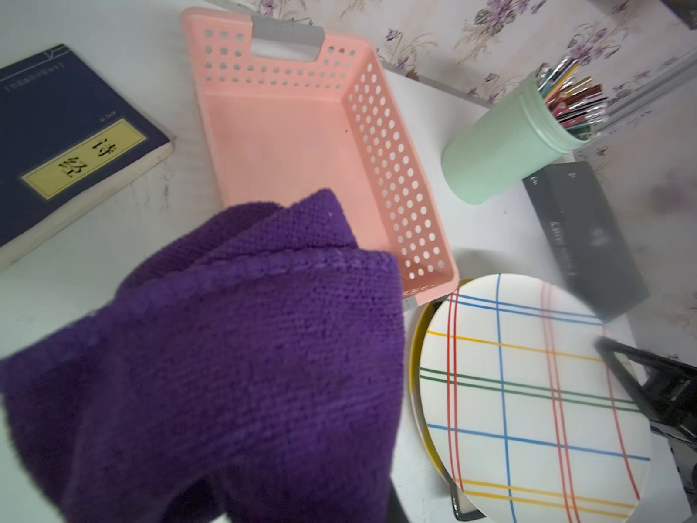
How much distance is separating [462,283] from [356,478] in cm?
35.6

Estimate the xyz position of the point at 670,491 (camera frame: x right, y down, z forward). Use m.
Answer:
(0.535, 0.358, 0.508)

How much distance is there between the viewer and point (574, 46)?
0.547 m

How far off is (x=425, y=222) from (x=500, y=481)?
268 mm

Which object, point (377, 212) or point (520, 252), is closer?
point (377, 212)

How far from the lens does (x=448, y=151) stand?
1.545 feet

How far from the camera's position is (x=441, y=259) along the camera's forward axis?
317 mm

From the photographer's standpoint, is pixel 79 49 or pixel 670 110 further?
pixel 670 110

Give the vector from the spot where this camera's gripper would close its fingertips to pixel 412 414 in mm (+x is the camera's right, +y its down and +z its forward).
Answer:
(74, 111, 237)

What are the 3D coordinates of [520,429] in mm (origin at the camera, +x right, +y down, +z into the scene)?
(192, 176, 336)

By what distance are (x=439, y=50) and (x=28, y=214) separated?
591 mm

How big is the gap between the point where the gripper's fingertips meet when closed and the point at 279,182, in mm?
281

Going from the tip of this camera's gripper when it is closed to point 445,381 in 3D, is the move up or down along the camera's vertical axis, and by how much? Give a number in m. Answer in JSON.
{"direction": "down", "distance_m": 0.073}

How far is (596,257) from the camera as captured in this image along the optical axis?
0.541 m

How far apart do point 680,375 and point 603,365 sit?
0.197 feet

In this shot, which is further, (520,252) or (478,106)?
(478,106)

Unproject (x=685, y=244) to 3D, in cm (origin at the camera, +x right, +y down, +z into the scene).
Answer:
(68.2, -3.3, 61.4)

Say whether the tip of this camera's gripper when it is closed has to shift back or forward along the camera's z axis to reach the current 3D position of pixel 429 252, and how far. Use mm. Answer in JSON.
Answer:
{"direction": "forward", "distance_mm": 234}

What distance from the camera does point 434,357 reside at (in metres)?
0.327

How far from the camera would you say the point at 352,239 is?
0.255 ft

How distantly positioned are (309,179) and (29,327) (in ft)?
0.904

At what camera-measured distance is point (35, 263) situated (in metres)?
0.226

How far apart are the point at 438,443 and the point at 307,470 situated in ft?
0.981

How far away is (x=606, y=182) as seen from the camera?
72.6 centimetres

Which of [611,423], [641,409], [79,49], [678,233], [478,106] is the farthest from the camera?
[678,233]

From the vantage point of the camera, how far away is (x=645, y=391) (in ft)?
1.068

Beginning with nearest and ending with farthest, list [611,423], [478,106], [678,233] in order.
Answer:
[611,423], [478,106], [678,233]
